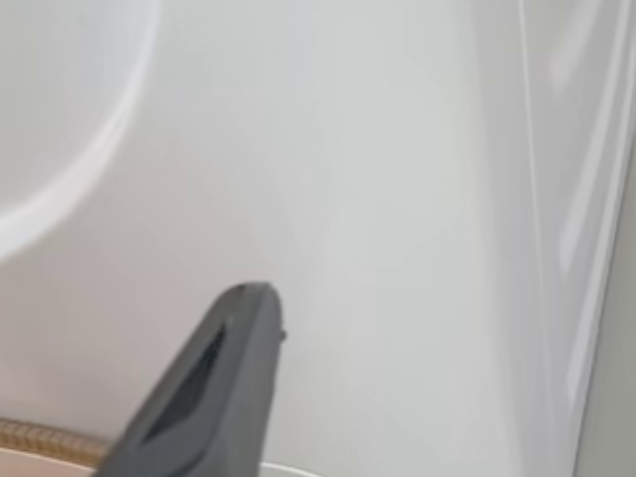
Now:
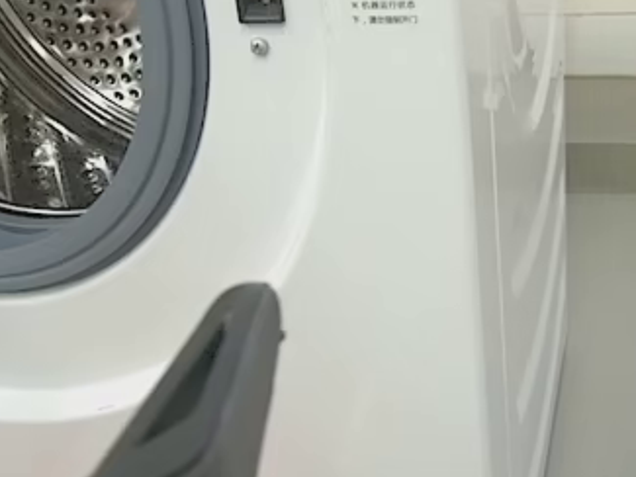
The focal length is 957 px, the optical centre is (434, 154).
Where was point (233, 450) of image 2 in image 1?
on the gripper
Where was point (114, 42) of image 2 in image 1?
out of view
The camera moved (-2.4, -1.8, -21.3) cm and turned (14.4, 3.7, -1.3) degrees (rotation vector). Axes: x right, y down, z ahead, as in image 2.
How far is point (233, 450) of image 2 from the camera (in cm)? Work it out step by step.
In image 1: it moves with the camera, so can't triangulate
Depth: about 8.6 cm
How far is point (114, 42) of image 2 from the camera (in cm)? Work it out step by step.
In image 1: out of view, so can't triangulate
Depth: about 81.6 cm
